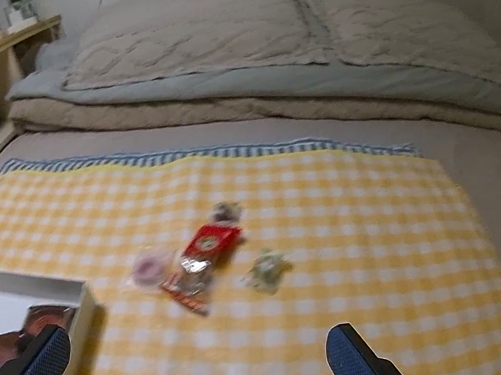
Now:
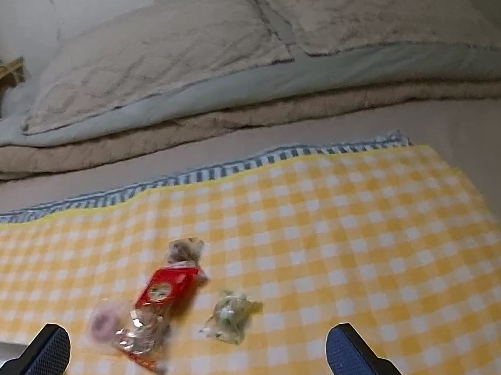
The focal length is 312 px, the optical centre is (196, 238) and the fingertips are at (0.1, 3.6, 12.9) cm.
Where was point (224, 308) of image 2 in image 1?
[264, 263]
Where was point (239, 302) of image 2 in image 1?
[276, 260]
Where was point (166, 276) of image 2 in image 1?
[212, 231]
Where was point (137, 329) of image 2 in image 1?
[185, 273]
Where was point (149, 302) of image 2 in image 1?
[197, 251]
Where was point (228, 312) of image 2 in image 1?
[269, 265]
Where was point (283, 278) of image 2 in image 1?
[310, 246]
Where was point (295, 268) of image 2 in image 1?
[321, 240]
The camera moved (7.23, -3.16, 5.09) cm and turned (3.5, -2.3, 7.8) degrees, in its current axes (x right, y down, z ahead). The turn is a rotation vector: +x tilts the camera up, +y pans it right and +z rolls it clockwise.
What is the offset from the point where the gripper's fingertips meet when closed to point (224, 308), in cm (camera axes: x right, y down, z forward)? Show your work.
Match in image 1: (264, 263)
Lens distortion: small
Without the rotation = (264, 263) rotated by (-3.5, 2.3, -7.8) degrees = (282, 272)
Parallax in x = 282 - 224 = 58 px
Pixels from centre = 282 - 196 = 86 px
Depth = (focal length * move right - pixels from centre * move ahead) / parallax = (312 * 7.23 - 86 * 5.09) / 58 = (2255.76 - 437.74) / 58 = 1818.02 / 58 = 31.3 cm
Right of the camera ~ 2.9 cm
Down from the camera ~ 7.2 cm
Offset = (right, down, depth) - fingertips = (2.9, 7.2, 31.3) - (0.1, 3.6, 12.9) = (2.8, 3.6, 18.4) cm
Between the fingers? no
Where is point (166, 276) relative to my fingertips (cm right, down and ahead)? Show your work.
Match in image 1: (212, 231)
Lens distortion: small
Without the rotation = (212, 231) rotated by (-3.5, 2.3, -7.8) degrees = (225, 247)
Parallax in x = 225 - 166 = 59 px
Pixels from centre = 225 - 196 = 29 px
Depth = (focal length * move right - pixels from centre * move ahead) / parallax = (312 * 7.23 - 29 * 5.09) / 59 = (2255.76 - 147.61) / 59 = 2108.15 / 59 = 35.7 cm
Right of the camera = (x - centre x) * depth / focal length = (166 - 196) * 35.7 / 312 = -3.4 cm
Down from the camera = (y - centre y) * depth / focal length = (276 - 238) * 35.7 / 312 = 4.3 cm
Offset = (right, down, depth) - fingertips = (-3.4, 4.3, 35.7) - (0.1, 3.6, 12.9) = (-3.5, 0.7, 22.8) cm
Between the fingers? no
